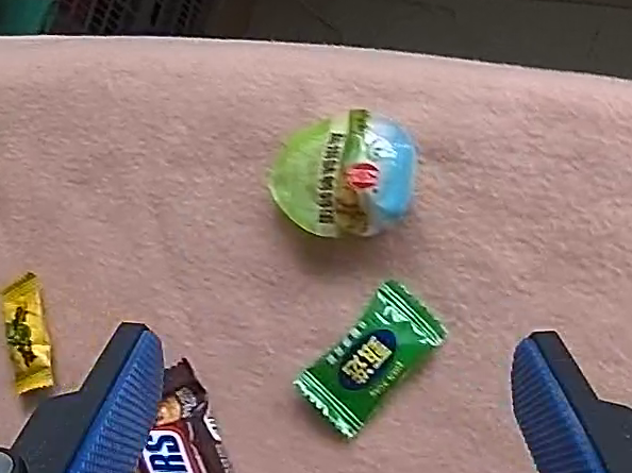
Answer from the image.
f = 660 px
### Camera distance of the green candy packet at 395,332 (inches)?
7.6 inches.

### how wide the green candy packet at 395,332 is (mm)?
21 millimeters.

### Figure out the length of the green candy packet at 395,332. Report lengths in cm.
4.6 centimeters.

